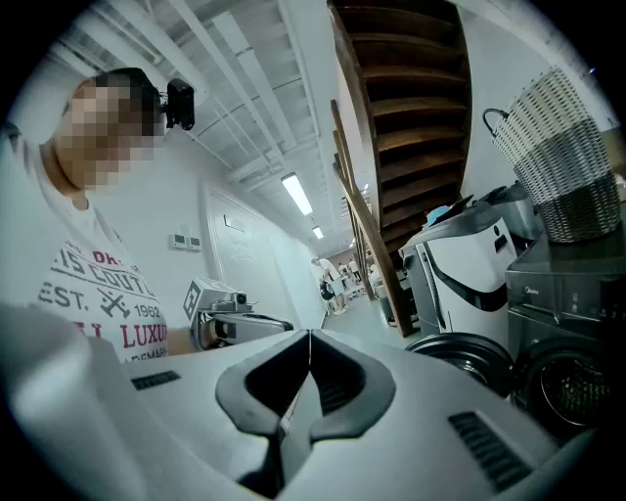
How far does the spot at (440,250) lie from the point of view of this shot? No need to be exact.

62 cm

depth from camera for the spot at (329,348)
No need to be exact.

8 cm

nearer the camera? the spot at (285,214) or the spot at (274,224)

the spot at (274,224)

